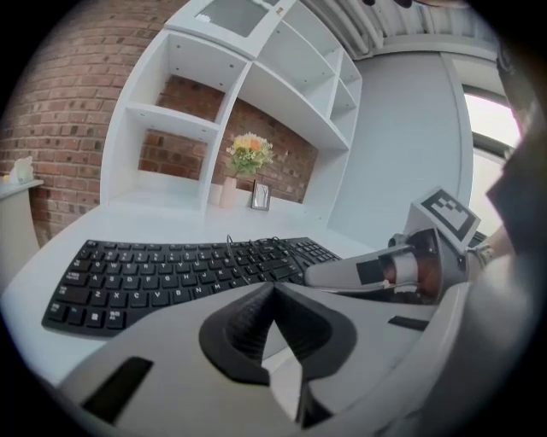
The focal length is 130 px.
Q: Let me check the distance from the point at (366, 125) to the point at (175, 202). (Unit: millimeters) No need to be exact.
A: 1041
Q: Which lies at a shorter distance from the camera: the point at (366, 125) or the point at (175, 202)?
A: point at (175, 202)
Q: If I'm looking through this camera, how far away is the point at (276, 107) in millimeters? No need to be exact.
A: 471
Q: Could you estimate how far the point at (255, 125) is from the camera in millimeters? No need to be exact.
A: 600
Q: Determine the distance from the point at (255, 125) to the point at (276, 107). (Unit: millimeters) No need to be exact.
A: 170
Q: Give an estimate of the distance between the point at (332, 177) and the point at (197, 122). (Unit: millimeters) No need to be exact.
A: 748
Q: What is the depth value of the point at (326, 131) in millimeters? No need to be exact.
A: 555
